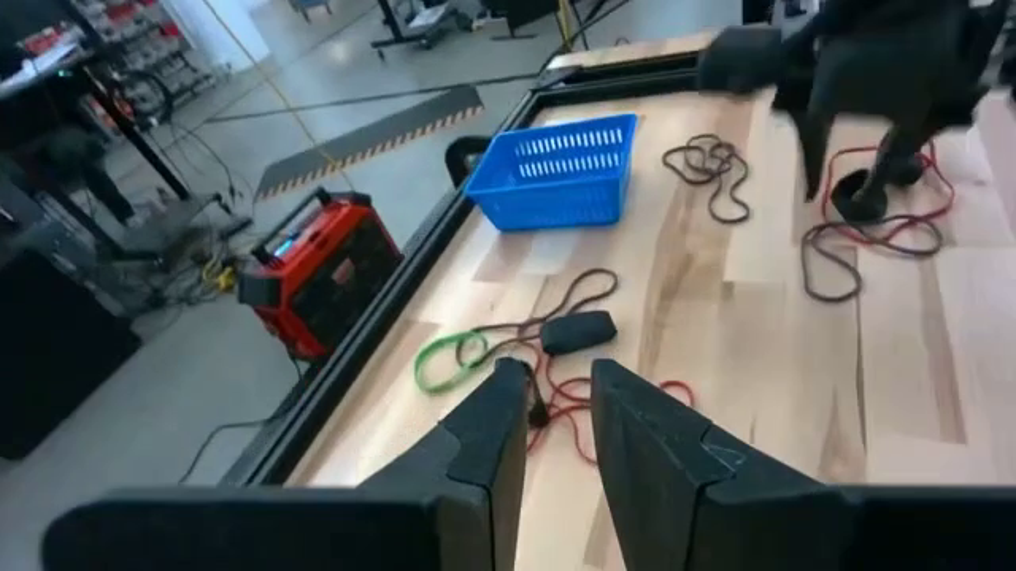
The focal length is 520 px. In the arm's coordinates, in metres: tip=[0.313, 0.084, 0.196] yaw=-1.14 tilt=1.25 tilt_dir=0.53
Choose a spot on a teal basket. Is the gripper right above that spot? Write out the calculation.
Teal basket: at (551, 195)
Where the gripper would land: below the picture
Gap right in the picture ~ -0.019 m
Gap up in the picture ~ 0.339 m
Picture right, in the arm's axes = (cos(yaw), sin(yaw)) = (cos(-1.14), sin(-1.14)) = (0.418, -0.909)
Picture up, in the arm's axes = (-sin(yaw), cos(yaw)) = (0.909, 0.418)
Move = gap right * picture right + gap up * picture up = -0.019 * (0.418, -0.909) + 0.339 * (0.909, 0.418) = (0.300, 0.159) m
New position = tip + move = (0.313, 0.084) + (0.300, 0.159) = (0.613, 0.243) m
Length of the move = sqrt(0.300**2 + 0.159**2) = 0.340 m
Lined up (within 0.02 m)? 0.340 >= 0.02, so no
